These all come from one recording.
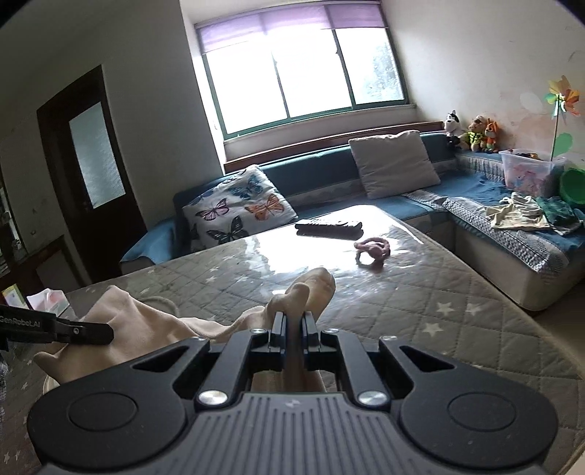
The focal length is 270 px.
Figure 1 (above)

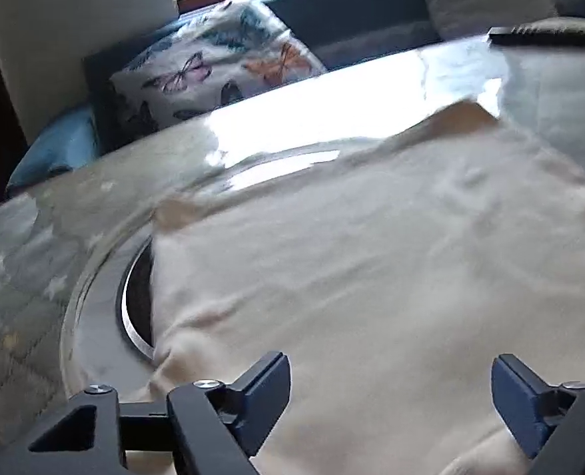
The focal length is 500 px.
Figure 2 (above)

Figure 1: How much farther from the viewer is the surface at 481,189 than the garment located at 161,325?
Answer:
1.15 metres.
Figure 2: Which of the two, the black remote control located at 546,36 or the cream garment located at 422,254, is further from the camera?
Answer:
The black remote control.
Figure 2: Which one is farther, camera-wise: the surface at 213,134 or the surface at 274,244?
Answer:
The surface at 213,134.
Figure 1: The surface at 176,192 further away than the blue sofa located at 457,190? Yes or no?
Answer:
Yes.
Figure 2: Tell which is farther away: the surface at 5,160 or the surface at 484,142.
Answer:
The surface at 5,160.
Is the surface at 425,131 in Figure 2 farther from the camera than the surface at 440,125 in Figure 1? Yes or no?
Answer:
No.
